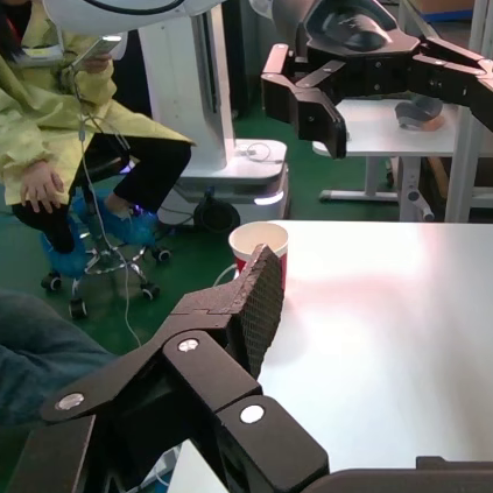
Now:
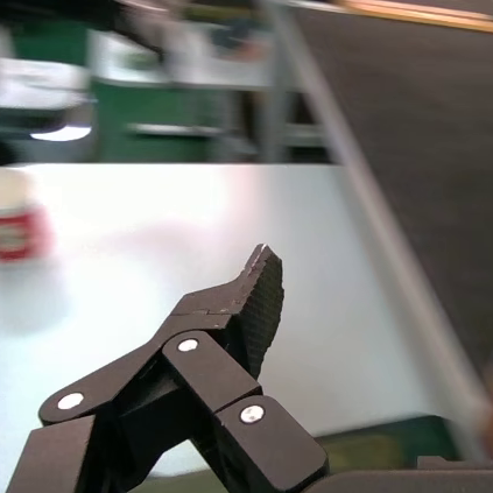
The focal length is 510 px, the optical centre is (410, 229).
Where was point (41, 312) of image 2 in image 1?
[280, 346]
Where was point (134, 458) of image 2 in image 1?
on the gripper
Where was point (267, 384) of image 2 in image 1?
[475, 433]
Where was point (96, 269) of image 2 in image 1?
[320, 312]
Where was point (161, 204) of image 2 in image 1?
[369, 257]
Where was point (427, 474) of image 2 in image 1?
on the gripper
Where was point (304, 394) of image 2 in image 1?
out of view
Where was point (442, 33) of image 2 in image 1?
out of view
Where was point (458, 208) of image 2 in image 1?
out of view
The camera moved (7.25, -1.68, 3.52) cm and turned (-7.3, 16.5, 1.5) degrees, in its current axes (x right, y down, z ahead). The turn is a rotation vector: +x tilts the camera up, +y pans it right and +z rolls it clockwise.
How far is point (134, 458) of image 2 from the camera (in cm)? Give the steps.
Match in image 1: it moves with the camera, so can't triangulate
Depth by eye ≈ 9.5 cm
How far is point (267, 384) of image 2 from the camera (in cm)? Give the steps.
Match in image 1: (475, 433)
Lens distortion: small
Corrected for the turn = (475, 433) rotated by (7.3, -16.5, -1.5) degrees = (332, 361)
Parallax in x = 332 - 267 = 65 px
Pixels from centre = 332 - 410 = -78 px
Depth = (focal length * move right - pixels from centre * move ahead) / parallax = (510 * 7.25 - (-78) * 3.52) / 65 = (3697.5 - (-274.56)) / 65 = 3972.06 / 65 = 61.1 cm
